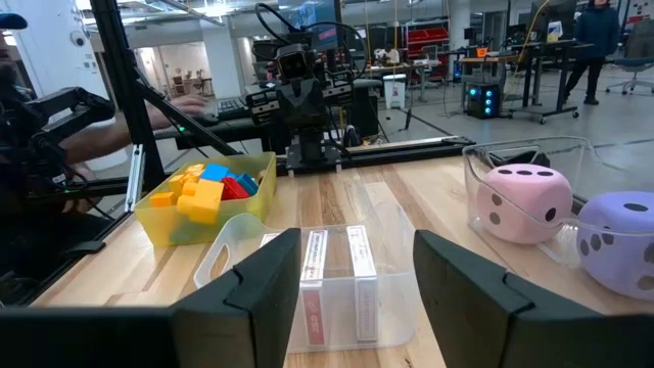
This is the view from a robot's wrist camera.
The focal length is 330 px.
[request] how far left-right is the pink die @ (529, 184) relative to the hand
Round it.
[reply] 22 cm to the right
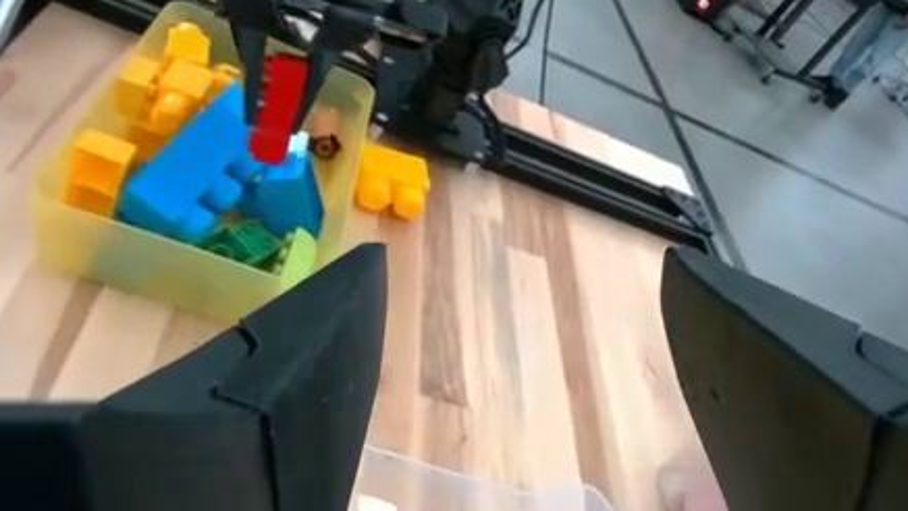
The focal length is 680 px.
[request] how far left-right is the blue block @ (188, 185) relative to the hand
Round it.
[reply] 19 cm to the left
